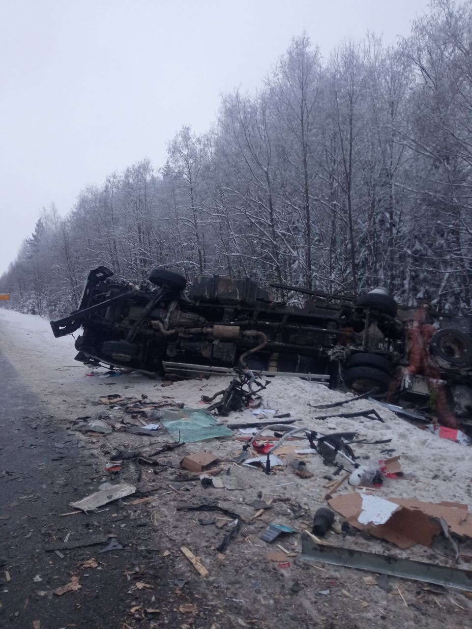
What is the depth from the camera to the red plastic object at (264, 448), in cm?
553.9
